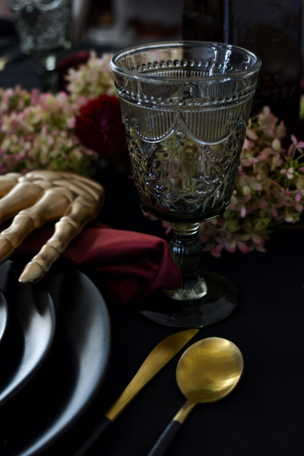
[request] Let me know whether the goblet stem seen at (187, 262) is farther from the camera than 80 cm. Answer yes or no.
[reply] no
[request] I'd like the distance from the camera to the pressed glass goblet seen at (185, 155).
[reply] 38.5 cm
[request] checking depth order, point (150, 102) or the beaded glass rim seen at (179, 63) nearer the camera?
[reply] point (150, 102)
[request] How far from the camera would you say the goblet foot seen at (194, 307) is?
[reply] 43.1 cm
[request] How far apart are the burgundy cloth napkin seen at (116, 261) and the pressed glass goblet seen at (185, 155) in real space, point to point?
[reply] 8.9 cm
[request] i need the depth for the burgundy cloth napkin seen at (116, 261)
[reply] 43.6 cm
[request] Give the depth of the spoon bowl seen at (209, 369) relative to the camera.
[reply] 37.5 cm
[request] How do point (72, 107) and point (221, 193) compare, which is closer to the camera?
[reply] point (221, 193)
